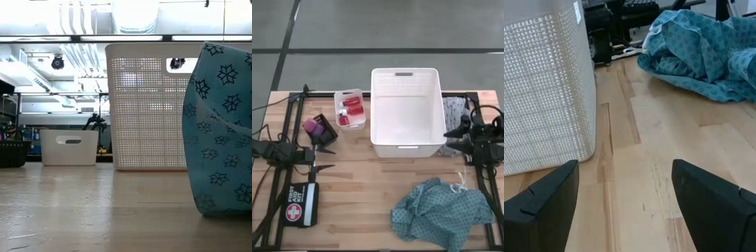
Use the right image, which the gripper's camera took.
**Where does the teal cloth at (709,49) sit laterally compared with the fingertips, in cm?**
right: 16.0 cm

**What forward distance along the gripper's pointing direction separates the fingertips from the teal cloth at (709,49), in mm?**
299 mm

